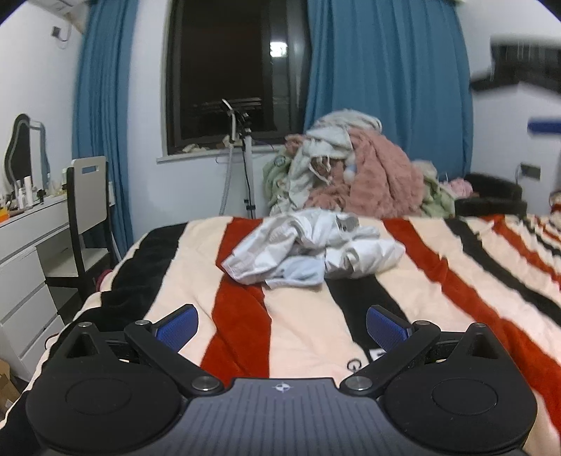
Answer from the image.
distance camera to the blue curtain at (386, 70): 1.41 meters
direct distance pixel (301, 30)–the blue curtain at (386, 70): 0.68 meters
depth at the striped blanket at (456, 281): 0.40 meters
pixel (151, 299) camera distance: 0.35 meters
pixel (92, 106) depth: 1.27 meters
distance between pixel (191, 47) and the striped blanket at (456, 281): 2.04 meters
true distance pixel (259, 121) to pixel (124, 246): 1.30 meters
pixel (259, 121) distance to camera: 1.69 meters
